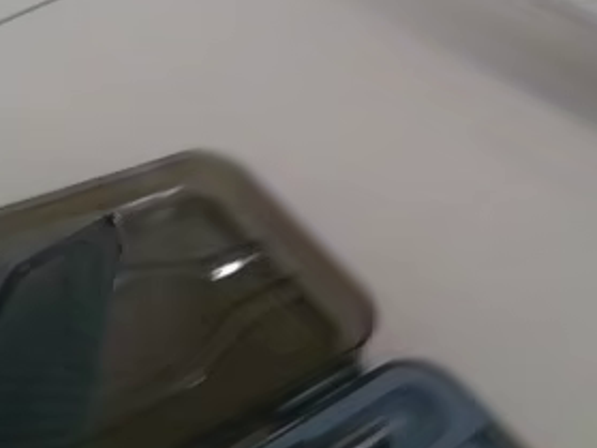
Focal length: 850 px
<question>Given 50 mm, is the spot at x=50, y=337 nearer the camera than that?</question>
<answer>no</answer>
<question>Given 140 mm, is the spot at x=26, y=200 nearer the camera than that?</question>
<answer>no</answer>
<question>Given 400 mm, is the spot at x=503, y=140 nearer the camera than that?</question>
<answer>yes</answer>
<question>Given 600 mm, is the spot at x=523, y=125 nearer the camera than that?</question>
<answer>yes</answer>
